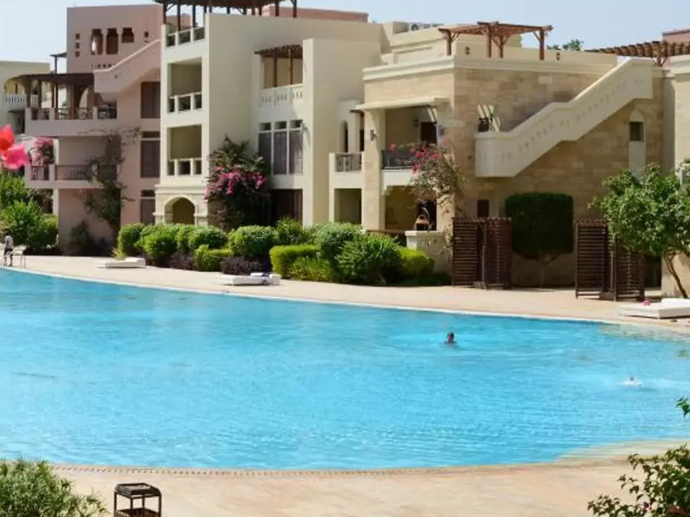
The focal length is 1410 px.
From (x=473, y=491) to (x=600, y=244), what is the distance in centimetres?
2483

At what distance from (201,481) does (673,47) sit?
33.7 m

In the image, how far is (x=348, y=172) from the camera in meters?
44.6

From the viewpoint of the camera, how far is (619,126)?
137 feet

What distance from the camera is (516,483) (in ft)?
45.3

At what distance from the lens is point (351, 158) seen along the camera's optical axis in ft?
146

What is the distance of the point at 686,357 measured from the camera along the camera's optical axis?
88.6 ft

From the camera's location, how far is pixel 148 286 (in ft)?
133

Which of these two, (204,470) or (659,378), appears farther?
(659,378)

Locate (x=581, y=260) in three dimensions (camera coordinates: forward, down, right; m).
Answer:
(37.49, 0.05, 6.06)

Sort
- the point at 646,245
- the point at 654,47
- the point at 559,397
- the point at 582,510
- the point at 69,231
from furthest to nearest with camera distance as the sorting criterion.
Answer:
the point at 69,231, the point at 654,47, the point at 646,245, the point at 559,397, the point at 582,510

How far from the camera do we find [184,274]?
44380 millimetres

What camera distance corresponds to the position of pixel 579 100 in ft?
133

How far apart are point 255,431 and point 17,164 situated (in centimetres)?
1626

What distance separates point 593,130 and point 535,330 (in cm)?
1191

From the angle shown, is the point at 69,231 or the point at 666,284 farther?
the point at 69,231

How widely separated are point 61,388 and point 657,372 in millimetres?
10438

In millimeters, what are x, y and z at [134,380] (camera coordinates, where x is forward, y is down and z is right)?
(23948, 2082, -3598)

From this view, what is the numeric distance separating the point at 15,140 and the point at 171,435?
16.1m

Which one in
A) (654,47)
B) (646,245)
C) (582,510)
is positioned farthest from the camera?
(654,47)

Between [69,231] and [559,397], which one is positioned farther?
[69,231]

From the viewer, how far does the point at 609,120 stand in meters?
41.4

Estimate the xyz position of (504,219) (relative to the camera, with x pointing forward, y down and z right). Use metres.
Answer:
(39.78, -1.09, 4.37)
